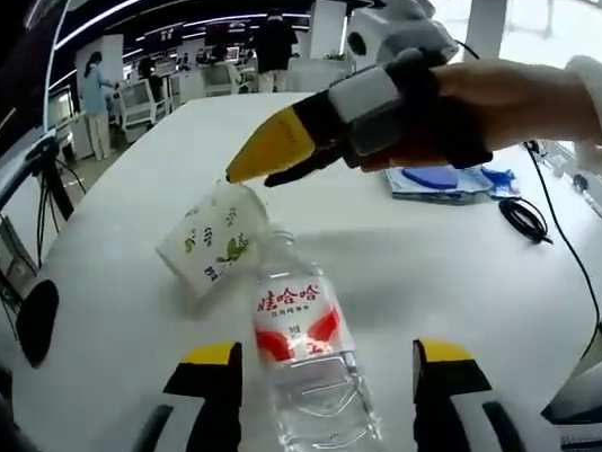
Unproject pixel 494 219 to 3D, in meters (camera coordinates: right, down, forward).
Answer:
(0.300, -0.015, 0.282)

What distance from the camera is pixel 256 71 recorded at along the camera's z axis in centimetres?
228.0

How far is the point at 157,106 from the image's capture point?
83.96 inches

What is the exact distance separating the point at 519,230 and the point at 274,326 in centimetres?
39.5

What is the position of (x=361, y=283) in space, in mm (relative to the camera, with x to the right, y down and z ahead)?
(51, 49, 195)

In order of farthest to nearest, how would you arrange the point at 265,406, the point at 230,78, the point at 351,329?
1. the point at 230,78
2. the point at 351,329
3. the point at 265,406

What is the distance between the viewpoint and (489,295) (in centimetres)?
17.7

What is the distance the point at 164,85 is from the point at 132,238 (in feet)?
10.16

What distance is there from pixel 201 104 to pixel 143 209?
70.3 cm

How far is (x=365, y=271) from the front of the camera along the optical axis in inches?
8.12

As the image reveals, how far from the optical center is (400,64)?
0.341 feet

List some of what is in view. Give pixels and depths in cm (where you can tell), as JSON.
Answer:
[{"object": "clear plastic water bottle", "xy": [311, 359]}, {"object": "black cable", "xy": [523, 220]}, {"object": "white desk", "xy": [488, 275], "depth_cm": 19.8}]

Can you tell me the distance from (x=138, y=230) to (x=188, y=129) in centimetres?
39.5

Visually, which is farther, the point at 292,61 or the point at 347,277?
the point at 292,61

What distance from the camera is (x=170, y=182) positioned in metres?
0.32

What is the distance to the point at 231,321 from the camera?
0.542 feet

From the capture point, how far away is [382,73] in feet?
0.30

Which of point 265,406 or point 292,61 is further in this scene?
point 292,61
